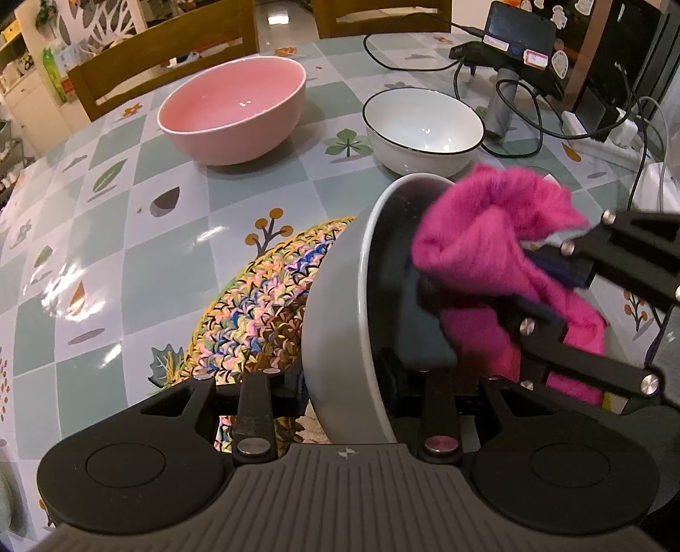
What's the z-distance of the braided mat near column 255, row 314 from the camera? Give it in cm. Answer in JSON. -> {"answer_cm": 22}
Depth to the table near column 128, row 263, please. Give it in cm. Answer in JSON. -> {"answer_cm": 26}
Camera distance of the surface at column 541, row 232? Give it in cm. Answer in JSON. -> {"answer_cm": 13}
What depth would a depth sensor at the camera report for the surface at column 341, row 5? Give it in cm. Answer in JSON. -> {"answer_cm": 49}
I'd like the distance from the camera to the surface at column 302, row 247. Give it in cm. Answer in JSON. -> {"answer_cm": 25}
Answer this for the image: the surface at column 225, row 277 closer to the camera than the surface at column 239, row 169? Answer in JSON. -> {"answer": true}
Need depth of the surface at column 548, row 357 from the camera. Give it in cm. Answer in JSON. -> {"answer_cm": 11}
